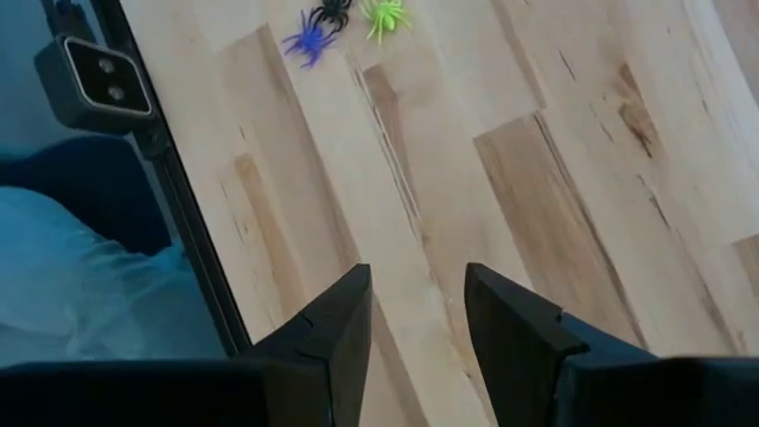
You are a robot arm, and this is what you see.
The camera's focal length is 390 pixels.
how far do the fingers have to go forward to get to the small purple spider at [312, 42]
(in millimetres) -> About 166 mm.
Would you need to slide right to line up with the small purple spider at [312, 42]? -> Nope.
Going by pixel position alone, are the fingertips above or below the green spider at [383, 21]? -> In the photo, the fingertips are below the green spider at [383, 21].
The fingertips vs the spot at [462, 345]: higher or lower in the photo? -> The fingertips are higher in the photo.
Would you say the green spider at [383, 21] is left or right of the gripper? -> left
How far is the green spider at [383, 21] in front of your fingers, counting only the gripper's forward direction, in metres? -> Estimated 0.157 m.
